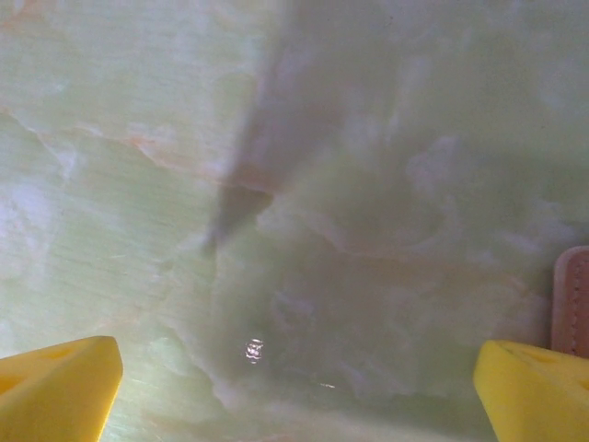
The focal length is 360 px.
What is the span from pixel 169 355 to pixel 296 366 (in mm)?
38

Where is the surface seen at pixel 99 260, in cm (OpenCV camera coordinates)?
(-5.8, 1.2, 10.7)

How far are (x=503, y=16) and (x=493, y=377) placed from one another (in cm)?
8.5

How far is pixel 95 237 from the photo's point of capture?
107 millimetres

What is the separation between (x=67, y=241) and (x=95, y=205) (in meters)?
0.015

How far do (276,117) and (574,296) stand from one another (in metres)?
0.086

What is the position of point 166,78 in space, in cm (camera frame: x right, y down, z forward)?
(-3.5, -3.9, 9.8)

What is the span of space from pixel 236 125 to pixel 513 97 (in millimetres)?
69

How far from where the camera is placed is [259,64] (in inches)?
3.69

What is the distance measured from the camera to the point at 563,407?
0.210 feet

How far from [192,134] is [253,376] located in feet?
0.230

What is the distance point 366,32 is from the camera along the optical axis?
89 mm

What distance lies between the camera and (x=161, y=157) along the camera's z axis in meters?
0.101

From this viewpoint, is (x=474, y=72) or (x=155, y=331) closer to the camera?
(x=474, y=72)

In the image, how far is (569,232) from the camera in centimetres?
8.6

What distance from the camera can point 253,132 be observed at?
96mm

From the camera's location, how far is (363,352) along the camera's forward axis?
0.098 metres

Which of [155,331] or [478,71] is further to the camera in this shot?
[155,331]

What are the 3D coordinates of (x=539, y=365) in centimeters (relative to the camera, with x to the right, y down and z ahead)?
(5.0, 2.9, 7.3)

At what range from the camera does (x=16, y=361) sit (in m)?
0.074
